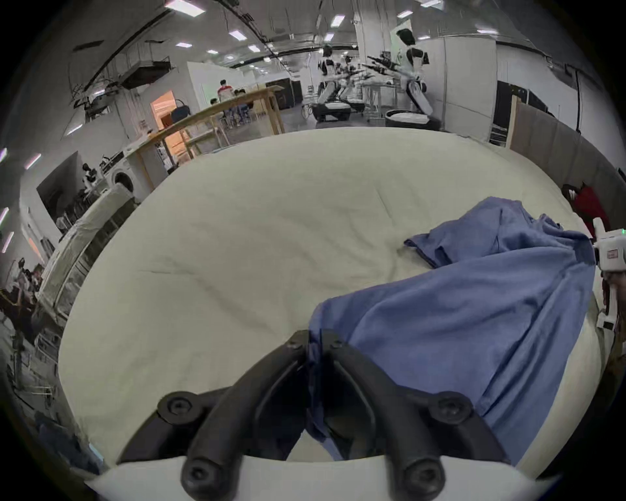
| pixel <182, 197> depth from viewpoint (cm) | 45.5 |
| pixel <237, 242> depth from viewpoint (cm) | 26.8 |
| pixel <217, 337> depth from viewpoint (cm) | 17.0 |
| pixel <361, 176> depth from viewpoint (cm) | 35.4 |
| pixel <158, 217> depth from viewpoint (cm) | 40.9 |
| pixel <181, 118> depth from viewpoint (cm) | 140.6 |
